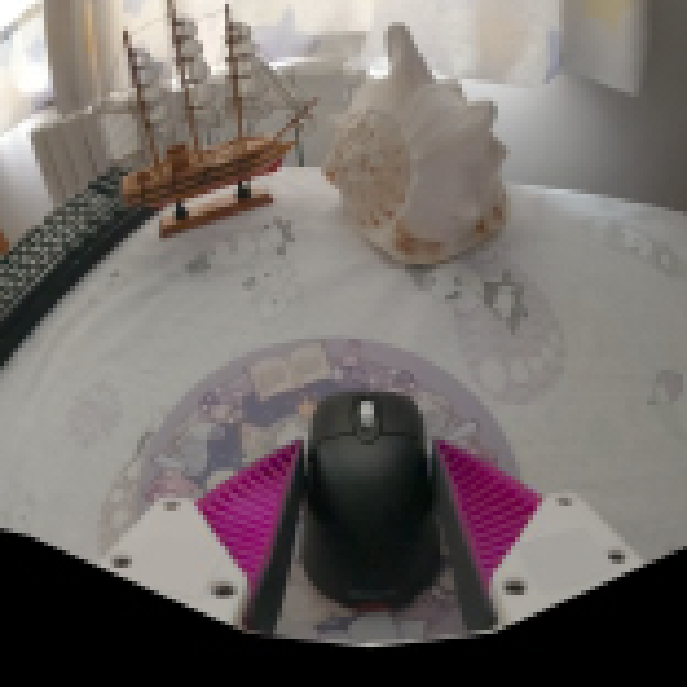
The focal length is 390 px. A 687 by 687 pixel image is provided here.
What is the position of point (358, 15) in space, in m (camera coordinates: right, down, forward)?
(0.015, -0.533, 0.460)

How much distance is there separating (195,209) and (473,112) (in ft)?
0.995

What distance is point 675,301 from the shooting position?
0.892 ft

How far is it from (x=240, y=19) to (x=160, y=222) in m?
0.358

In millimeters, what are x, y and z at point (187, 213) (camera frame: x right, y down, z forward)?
(-174, -137, 380)

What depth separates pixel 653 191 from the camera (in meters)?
0.539

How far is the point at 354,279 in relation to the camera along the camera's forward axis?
0.315 metres

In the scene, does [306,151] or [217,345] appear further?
[306,151]

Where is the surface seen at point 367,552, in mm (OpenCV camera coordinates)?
(8, 85, 139)

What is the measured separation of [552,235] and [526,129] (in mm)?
348

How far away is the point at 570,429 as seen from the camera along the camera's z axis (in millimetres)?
215

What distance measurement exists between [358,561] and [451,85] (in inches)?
13.70

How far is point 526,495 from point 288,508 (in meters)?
0.075

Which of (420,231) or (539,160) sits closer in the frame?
(420,231)

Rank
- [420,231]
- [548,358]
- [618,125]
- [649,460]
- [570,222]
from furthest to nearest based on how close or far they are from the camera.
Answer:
1. [618,125]
2. [570,222]
3. [420,231]
4. [548,358]
5. [649,460]

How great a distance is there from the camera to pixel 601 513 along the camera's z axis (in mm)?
174

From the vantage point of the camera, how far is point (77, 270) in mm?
326

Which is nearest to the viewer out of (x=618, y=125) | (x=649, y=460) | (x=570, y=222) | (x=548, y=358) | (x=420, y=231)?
(x=649, y=460)

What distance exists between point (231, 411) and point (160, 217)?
0.274 meters

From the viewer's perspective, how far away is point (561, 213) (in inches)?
14.65

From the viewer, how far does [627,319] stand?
266 millimetres

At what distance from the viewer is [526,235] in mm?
346

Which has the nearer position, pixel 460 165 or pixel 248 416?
pixel 248 416
